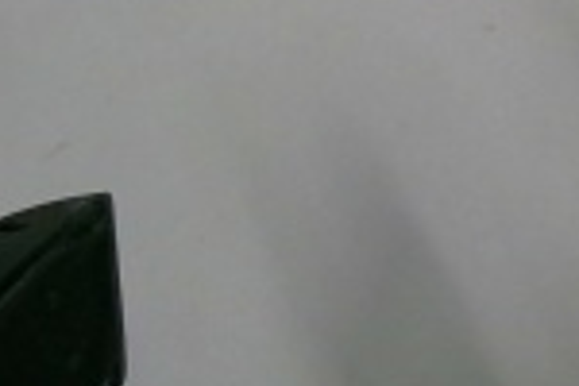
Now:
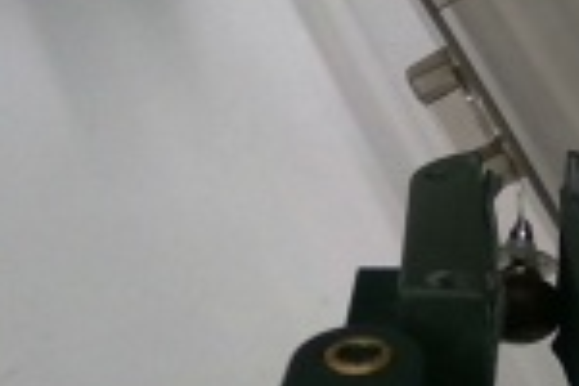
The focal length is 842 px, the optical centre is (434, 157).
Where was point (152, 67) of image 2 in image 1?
out of view
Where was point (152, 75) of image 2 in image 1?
out of view
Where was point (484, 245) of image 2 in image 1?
on the gripper
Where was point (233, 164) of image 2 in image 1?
out of view
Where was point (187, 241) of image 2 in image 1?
out of view
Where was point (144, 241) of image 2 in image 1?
out of view
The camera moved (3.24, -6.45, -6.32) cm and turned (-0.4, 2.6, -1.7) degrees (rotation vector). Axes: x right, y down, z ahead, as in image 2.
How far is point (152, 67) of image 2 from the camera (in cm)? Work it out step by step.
Match in image 1: out of view, so can't triangulate
Depth by eye: about 25.8 cm
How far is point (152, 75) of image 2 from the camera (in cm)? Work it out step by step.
Match in image 1: out of view, so can't triangulate
Depth by eye: about 25.7 cm
